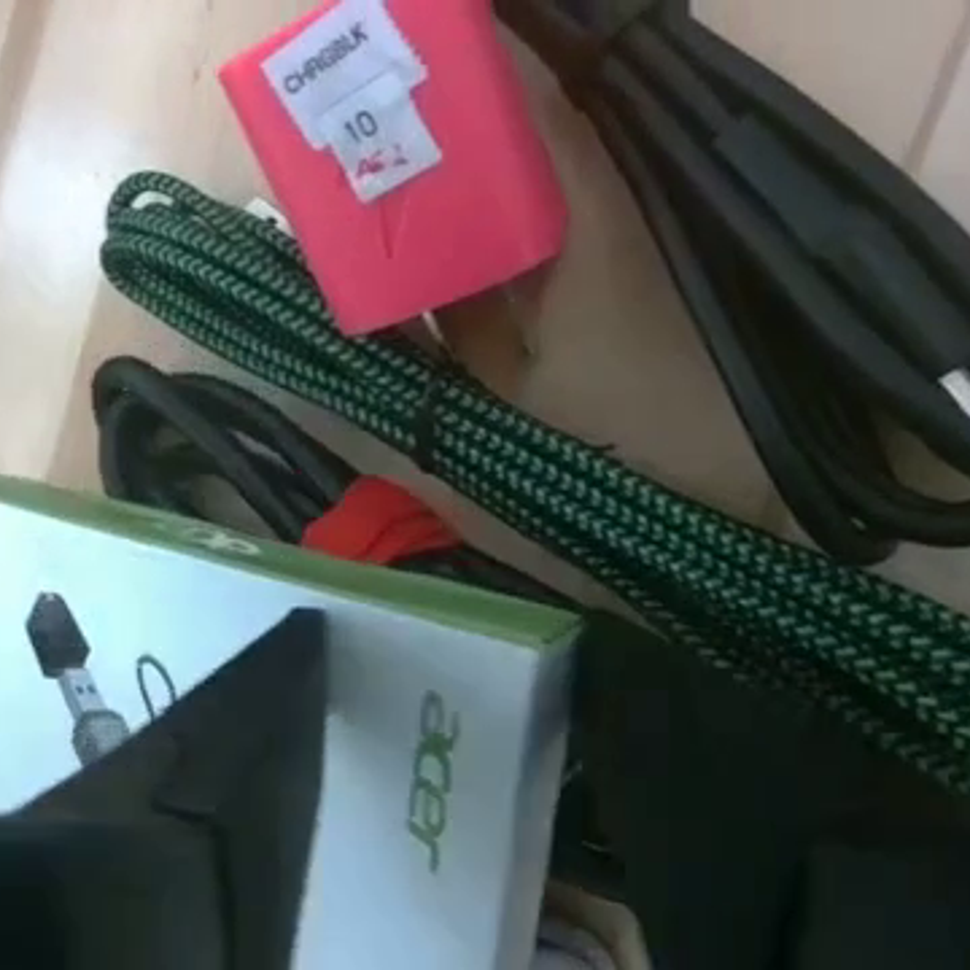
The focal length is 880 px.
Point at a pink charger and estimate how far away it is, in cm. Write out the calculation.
Position in the image: (375, 95)
Edges: (279, 197), (525, 99)
Apparent span = √((525 − 279)² + (197 − 99)²) = 265 px
True span ≈ 3.4 cm
Distance from the camera = focal length × true span ÷ apparent span = 880 × 3.4 ÷ 265 = 11.3 cm
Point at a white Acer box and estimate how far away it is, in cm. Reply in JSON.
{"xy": [101, 596], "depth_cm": 12.4}
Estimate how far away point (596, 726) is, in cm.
9.6
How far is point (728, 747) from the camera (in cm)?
6.9
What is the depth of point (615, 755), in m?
0.090
